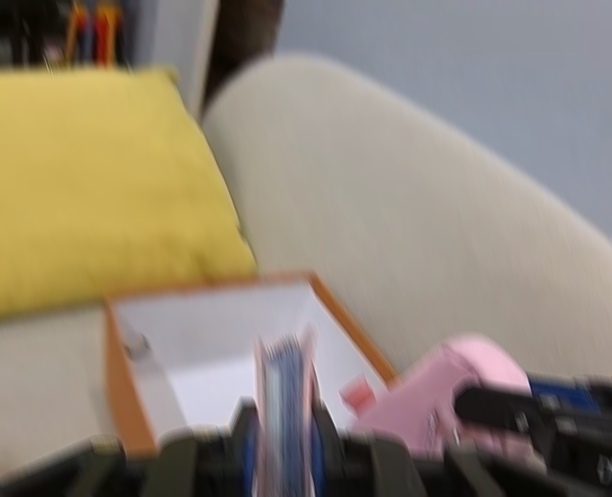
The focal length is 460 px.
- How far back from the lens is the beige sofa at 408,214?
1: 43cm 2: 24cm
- 1
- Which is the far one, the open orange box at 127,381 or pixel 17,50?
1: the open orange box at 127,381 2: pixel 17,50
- 2
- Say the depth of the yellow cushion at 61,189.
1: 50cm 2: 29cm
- 1
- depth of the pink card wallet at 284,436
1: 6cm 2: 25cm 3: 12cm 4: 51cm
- 3
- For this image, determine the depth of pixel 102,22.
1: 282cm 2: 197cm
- 2
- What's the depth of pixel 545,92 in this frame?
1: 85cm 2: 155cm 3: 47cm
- 3
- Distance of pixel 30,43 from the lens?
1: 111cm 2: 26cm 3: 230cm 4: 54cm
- 3
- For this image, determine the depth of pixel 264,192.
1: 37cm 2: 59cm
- 2
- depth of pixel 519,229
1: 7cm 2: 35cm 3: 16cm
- 2
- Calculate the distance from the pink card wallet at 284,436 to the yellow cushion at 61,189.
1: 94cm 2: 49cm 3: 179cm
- 2
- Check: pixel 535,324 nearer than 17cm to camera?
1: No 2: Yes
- 1
